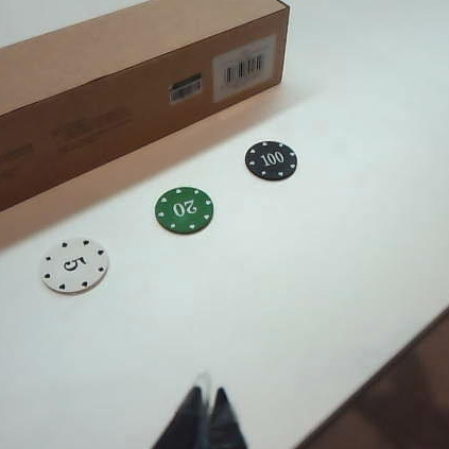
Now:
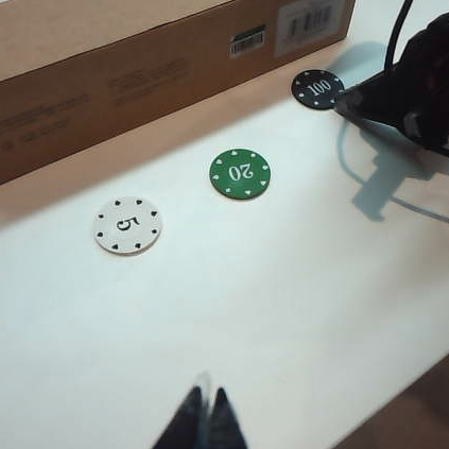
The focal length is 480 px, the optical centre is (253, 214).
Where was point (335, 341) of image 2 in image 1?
[278, 360]
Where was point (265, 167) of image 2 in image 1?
[208, 202]
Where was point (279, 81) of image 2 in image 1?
[219, 123]
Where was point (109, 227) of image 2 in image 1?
[56, 268]
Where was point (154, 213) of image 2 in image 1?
[101, 252]
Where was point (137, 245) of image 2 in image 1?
[84, 284]
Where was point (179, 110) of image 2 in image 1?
[125, 155]
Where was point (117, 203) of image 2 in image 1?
[64, 245]
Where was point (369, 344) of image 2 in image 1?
[311, 361]
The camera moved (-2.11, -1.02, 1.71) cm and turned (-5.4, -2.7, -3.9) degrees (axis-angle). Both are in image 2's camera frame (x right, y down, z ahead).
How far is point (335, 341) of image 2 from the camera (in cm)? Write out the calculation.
Same point in image 1: (278, 360)
Lens distortion: small
Without the rotation = (278, 360) rotated by (5.4, 2.7, 3.9) degrees = (292, 314)
Disparity in x = 292 - 335 = -43 px
Pixels from centre = 292 - 253 = 39 px
Depth = (focal length * move right - pixels from centre * move ahead) / disparity = (480 * (-2.11) - 39 * 1.71) / (-43) = (-1012.8 - 66.69) / (-43) = -1079.49 / (-43) = 25.1 cm
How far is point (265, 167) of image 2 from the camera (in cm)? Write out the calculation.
Same point in image 1: (208, 202)
Lens distortion: small
Without the rotation = (208, 202) rotated by (5.4, 2.7, 3.9) degrees = (233, 154)
Disparity in x = 233 - 265 = -32 px
Pixels from centre = 233 - 253 = -20 px
Depth = (focal length * move right - pixels from centre * move ahead) / disparity = (480 * (-2.11) - (-20) * 1.71) / (-32) = (-1012.8 - (-34.2)) / (-32) = -978.6 / (-32) = 30.6 cm
